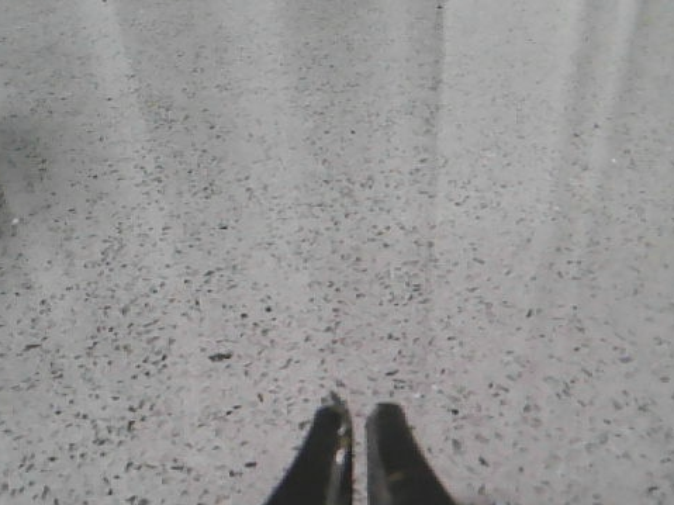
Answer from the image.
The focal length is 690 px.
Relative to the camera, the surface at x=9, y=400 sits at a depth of 182 mm.
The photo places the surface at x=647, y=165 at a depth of 268 mm.
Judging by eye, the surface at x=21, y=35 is 432 mm from the camera.
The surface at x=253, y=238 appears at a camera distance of 239 mm.
